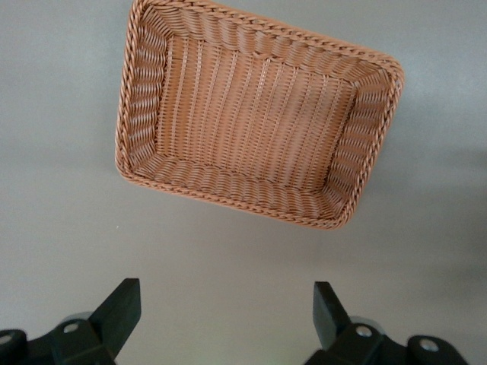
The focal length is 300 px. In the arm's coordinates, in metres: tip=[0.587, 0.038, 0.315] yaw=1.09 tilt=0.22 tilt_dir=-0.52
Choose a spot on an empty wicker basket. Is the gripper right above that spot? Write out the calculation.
Empty wicker basket: at (259, 118)
Going straight down, the gripper lands at: (240, 165)
Offset right in the image ≈ 0.029 m
Offset up in the image ≈ 0.072 m
Image right, in the arm's axes = (cos(yaw), sin(yaw)) = (cos(1.09), sin(1.09)) = (0.462, 0.887)
Image up, in the arm's axes = (-sin(yaw), cos(yaw)) = (-0.887, 0.462)
Move = offset right × image right + offset up × image up = 0.029 × (0.462, 0.887) + 0.072 × (-0.887, 0.462) = (-0.050, 0.059) m
Goal = tip + move = (0.587, 0.038) + (-0.050, 0.059) = (0.537, 0.097) m
Length of the move = √((-0.050)² + 0.059²) = 0.077 m
Lined up (within 0.02 m)? 0.077 ≥ 0.02, so no
